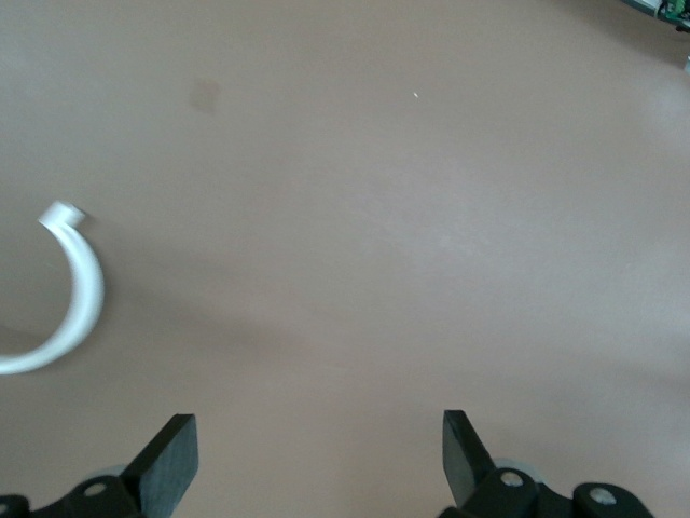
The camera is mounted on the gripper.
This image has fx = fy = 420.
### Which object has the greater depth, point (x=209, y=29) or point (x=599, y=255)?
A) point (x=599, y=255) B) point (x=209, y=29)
A

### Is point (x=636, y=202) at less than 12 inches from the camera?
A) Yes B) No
B

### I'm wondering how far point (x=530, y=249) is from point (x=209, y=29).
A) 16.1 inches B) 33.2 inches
A

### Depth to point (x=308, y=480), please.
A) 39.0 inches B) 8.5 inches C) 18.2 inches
C

